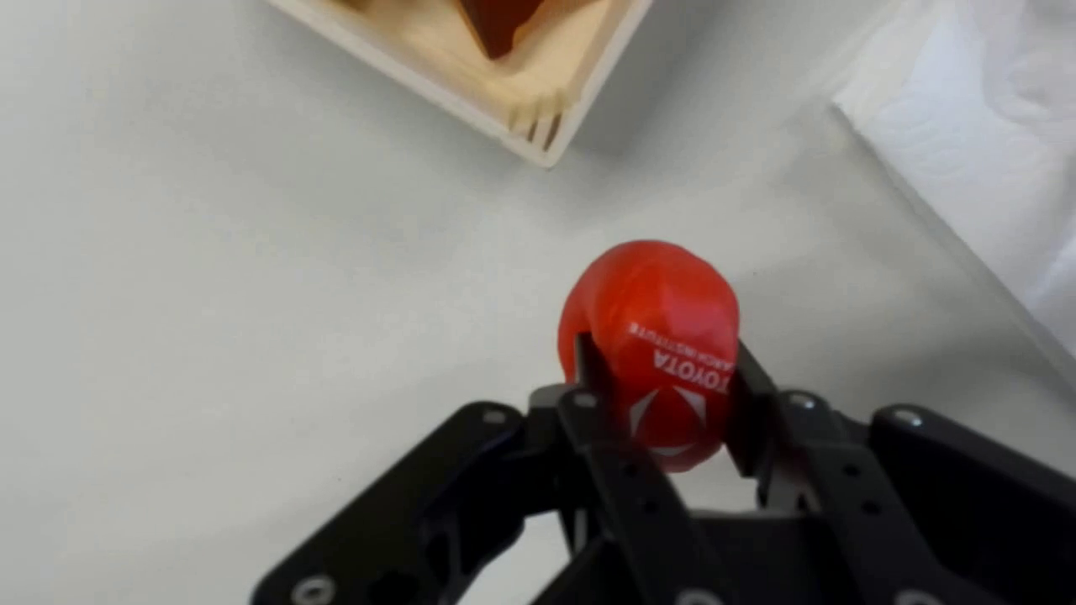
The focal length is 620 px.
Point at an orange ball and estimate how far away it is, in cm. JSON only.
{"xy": [660, 324], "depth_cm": 14.1}
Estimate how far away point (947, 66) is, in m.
0.229
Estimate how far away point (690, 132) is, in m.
0.245
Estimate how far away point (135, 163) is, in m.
0.242
